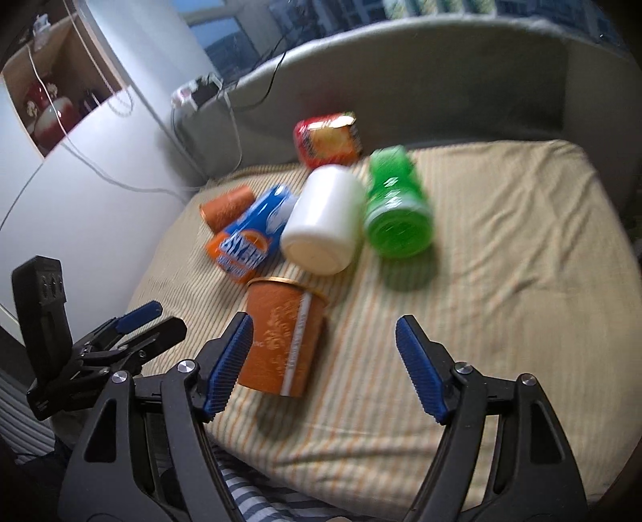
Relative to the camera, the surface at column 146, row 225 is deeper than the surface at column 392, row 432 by 15 inches.
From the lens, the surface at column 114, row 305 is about 17 inches away.
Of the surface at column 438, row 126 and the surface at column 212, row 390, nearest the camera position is the surface at column 212, row 390.
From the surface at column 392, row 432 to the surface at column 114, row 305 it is 24 inches.
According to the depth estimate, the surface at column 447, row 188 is 10 inches from the camera.
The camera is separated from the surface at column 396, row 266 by 9 inches.
